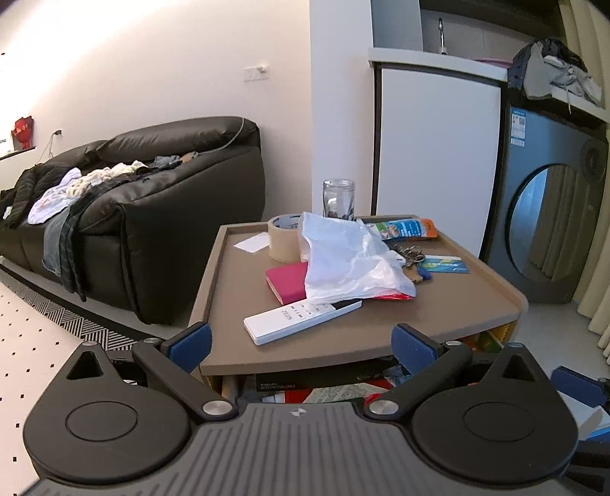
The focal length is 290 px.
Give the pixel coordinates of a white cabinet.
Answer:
(435,160)

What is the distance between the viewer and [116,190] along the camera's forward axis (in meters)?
0.754

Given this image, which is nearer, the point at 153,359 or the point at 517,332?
the point at 153,359

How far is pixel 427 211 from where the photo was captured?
1.010 metres

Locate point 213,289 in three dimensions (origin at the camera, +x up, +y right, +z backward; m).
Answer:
(-0.047, -0.121, -0.378)

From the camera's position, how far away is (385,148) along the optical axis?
95.5 centimetres

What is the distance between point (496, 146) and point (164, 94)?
2.045 m

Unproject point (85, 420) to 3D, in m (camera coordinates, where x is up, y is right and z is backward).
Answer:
(-0.037, -0.049, -0.042)

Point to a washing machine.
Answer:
(553, 221)

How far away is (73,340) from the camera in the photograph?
82.1cm

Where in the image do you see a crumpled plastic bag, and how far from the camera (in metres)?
[347, 260], 0.384 metres

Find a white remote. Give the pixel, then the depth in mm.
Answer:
(301, 321), 302 mm

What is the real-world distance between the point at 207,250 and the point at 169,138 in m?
0.881

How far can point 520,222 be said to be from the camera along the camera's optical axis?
844mm

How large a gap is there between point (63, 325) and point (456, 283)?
1.394 metres

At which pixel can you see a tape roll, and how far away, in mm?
(284, 239), 440 mm

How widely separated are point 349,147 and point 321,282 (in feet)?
2.939

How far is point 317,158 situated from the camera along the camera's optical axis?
114.1 centimetres

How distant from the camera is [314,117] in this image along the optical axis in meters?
1.062

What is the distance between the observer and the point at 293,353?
27.6 centimetres

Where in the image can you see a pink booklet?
(288, 281)

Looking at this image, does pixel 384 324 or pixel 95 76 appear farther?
pixel 95 76

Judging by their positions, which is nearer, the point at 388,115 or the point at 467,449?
the point at 467,449
